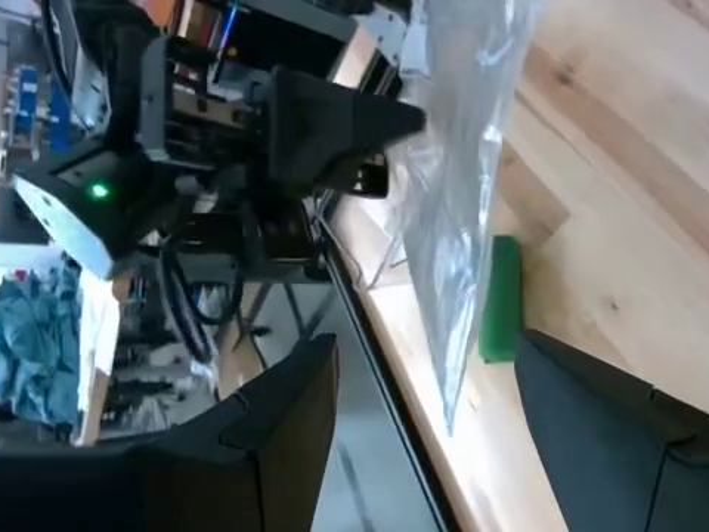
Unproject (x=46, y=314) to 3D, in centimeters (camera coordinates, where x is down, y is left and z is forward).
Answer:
(18.2, 116.0, 187.8)

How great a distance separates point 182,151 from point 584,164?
346mm

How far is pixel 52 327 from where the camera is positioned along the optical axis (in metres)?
1.866

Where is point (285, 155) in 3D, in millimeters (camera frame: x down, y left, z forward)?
(-57, 35, 251)

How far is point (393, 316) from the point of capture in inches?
25.62

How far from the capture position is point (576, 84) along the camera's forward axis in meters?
0.430

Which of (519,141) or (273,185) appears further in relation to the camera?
(519,141)

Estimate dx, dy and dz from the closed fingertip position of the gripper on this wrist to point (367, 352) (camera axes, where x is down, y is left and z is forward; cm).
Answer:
(10.1, -0.1, 56.5)

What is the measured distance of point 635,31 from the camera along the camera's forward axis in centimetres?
38.5

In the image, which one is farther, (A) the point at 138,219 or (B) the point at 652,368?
(B) the point at 652,368

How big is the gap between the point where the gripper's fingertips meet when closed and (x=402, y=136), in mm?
156

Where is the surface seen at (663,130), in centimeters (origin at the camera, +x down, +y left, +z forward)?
(-10.7, -24.6, 36.1)

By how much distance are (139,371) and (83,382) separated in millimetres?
1402

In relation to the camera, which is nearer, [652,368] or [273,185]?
[273,185]

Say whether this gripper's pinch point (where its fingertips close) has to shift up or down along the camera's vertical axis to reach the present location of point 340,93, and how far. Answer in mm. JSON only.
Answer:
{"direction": "up", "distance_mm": 107}

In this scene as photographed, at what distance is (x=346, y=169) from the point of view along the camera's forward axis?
0.910ft

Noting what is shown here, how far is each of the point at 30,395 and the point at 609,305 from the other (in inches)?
80.20

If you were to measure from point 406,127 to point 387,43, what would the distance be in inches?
18.92

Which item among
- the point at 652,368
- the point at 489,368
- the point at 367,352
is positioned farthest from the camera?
the point at 367,352

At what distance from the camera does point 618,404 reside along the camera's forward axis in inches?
2.60

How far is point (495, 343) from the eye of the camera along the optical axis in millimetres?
456

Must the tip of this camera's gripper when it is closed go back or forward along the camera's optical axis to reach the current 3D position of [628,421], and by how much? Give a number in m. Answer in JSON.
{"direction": "back", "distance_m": 0.046}

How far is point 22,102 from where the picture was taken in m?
4.413

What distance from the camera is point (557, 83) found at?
0.449 metres

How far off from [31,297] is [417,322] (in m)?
1.901

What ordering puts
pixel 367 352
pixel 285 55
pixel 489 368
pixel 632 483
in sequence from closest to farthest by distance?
pixel 632 483 → pixel 489 368 → pixel 367 352 → pixel 285 55

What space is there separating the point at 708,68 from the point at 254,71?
2.343 metres
